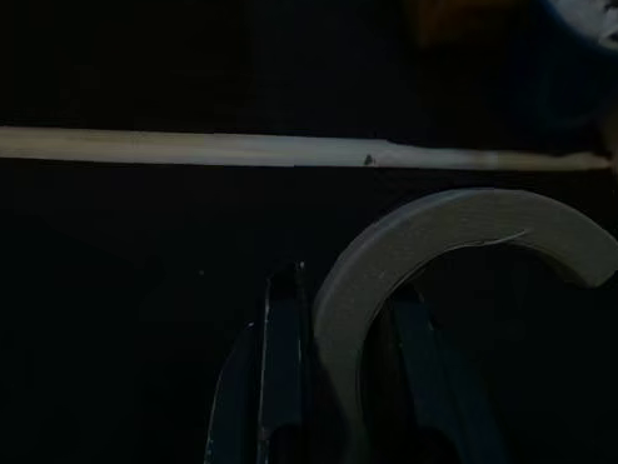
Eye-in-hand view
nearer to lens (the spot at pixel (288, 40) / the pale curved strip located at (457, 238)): The pale curved strip located at (457, 238)
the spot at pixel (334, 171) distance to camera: 0.872 meters
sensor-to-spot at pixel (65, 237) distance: 0.761 meters
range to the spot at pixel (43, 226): 0.766 meters
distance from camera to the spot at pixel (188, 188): 0.825 meters
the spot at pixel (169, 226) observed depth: 0.789 meters
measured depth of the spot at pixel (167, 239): 0.779 meters
